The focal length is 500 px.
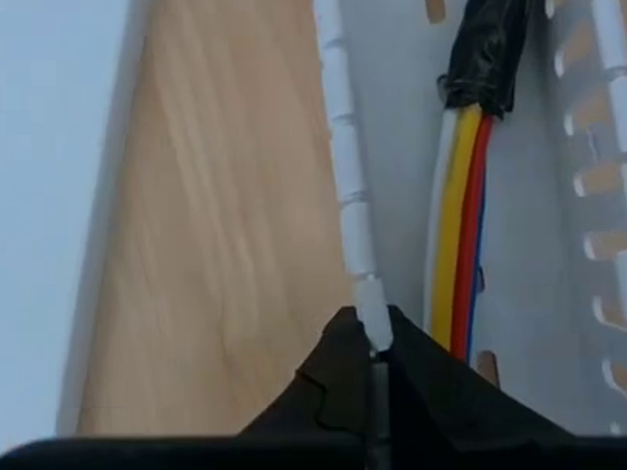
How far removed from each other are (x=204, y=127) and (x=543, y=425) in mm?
105

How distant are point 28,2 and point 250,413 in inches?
4.88

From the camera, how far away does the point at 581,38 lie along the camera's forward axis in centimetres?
11.0

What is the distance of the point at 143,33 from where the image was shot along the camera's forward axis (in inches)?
5.30

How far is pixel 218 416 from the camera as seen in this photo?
128 millimetres

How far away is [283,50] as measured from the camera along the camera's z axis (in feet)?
0.420

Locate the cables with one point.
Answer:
[466, 225]

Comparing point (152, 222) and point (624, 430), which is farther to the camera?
point (152, 222)

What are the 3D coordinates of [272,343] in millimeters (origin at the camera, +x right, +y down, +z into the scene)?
(-10, 27, 126)

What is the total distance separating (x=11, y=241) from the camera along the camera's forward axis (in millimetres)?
136

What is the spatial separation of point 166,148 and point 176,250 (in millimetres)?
27

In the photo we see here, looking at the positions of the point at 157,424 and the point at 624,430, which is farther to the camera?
the point at 157,424

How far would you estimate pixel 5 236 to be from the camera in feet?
0.448

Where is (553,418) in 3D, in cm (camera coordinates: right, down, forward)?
(5.7, 4.3, 11.5)

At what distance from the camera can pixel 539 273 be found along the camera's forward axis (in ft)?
0.388

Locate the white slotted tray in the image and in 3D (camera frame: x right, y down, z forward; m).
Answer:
(539, 256), at (0.054, 0.005, 0.118)

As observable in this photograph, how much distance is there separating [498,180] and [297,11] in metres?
0.066

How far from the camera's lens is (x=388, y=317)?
93 millimetres
